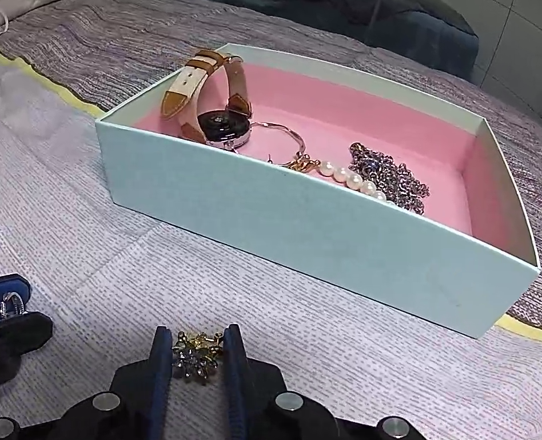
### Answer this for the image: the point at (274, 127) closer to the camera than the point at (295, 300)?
Nope.

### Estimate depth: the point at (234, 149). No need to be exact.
219 millimetres.

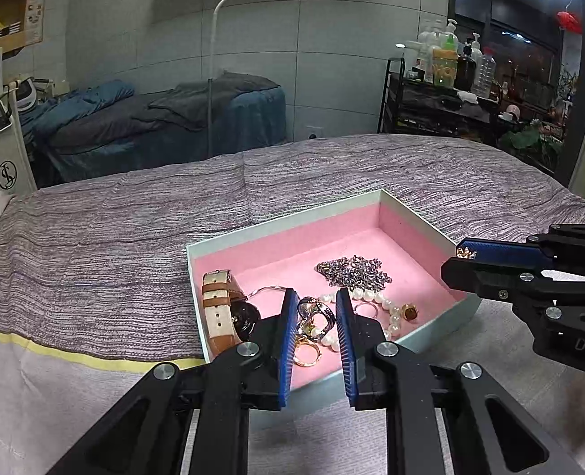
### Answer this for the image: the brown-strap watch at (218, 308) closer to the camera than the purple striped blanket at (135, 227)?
Yep.

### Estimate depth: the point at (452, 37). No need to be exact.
652 millimetres.

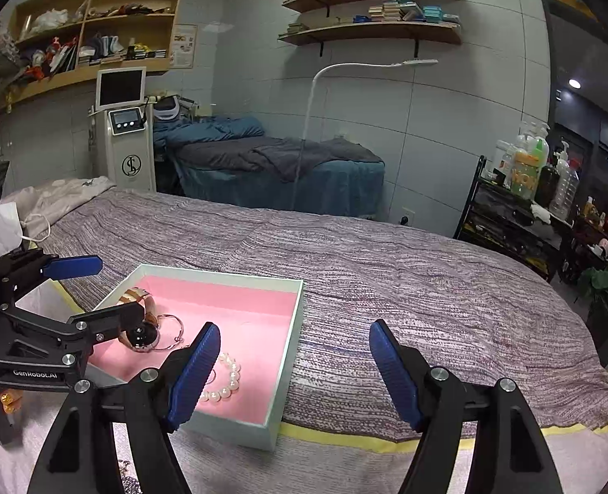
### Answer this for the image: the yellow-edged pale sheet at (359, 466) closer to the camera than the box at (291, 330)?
Yep.

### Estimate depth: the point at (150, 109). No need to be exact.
1223 millimetres.

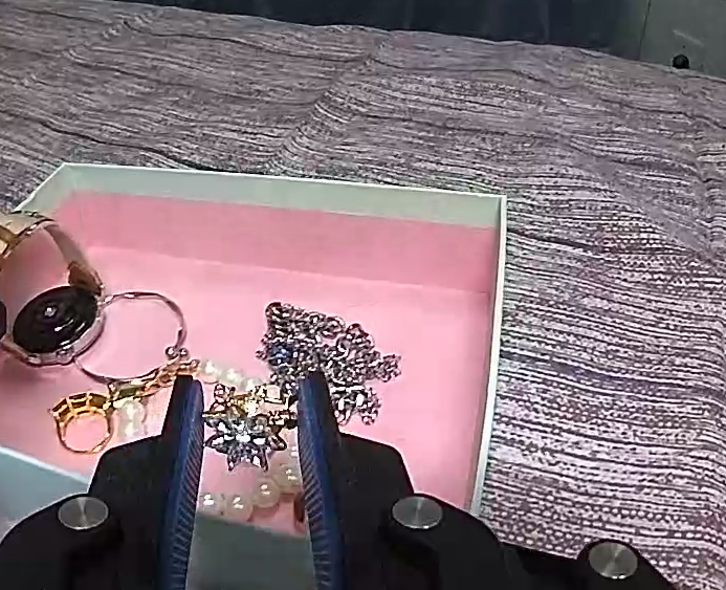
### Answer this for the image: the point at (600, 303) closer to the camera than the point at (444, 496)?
Nope.

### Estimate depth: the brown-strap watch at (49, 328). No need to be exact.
239 millimetres.

